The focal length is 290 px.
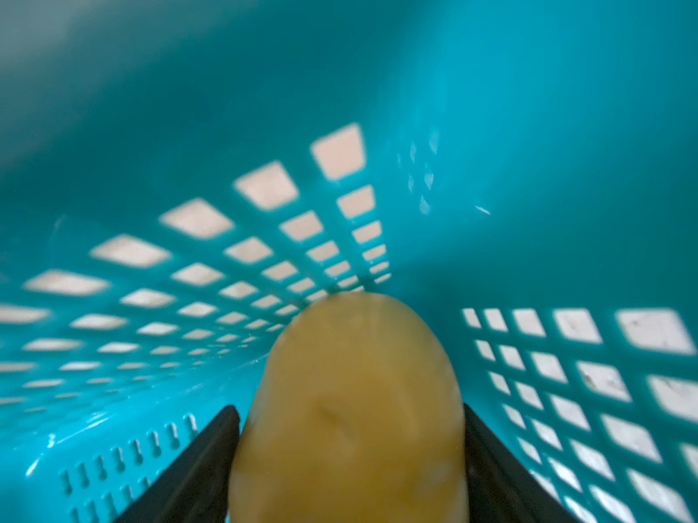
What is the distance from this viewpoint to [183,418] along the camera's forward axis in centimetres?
12.8

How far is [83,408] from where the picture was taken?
107 mm

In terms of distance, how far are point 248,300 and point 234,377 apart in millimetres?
68

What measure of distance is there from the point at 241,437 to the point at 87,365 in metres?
0.042

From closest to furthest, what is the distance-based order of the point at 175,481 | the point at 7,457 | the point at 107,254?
the point at 107,254 < the point at 175,481 < the point at 7,457

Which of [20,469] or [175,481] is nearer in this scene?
[175,481]

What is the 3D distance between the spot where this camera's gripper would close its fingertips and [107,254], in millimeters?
80

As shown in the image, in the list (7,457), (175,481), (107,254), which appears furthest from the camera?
(7,457)

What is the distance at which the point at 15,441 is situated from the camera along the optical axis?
0.111 meters

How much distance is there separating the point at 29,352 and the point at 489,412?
124 mm

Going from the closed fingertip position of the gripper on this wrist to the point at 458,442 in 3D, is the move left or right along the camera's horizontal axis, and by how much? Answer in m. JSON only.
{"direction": "right", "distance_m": 0.029}

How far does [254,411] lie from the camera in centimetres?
7.7

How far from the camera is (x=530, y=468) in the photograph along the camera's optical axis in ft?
0.312

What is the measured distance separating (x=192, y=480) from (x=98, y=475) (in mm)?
107

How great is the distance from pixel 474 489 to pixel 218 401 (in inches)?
3.97

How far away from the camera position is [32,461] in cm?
12.8

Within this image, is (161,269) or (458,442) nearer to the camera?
(161,269)

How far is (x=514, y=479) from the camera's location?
2.60 inches

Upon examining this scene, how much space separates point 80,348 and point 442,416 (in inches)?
3.22

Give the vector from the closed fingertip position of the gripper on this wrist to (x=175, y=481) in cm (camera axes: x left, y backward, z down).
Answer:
(3.5, 3.2, -0.4)

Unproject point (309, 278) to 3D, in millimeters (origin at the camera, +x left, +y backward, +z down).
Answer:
(10, -77, 4)

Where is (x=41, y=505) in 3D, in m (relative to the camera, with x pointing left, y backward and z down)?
(0.135, -0.129, 0.100)

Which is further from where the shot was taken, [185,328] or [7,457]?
[7,457]

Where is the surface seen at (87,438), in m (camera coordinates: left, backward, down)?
(0.116, -0.131, 0.074)

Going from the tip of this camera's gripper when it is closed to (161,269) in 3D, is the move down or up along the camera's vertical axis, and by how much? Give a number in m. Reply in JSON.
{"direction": "up", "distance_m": 0.047}

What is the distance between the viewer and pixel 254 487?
0.220ft

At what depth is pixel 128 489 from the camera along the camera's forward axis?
12.9 centimetres
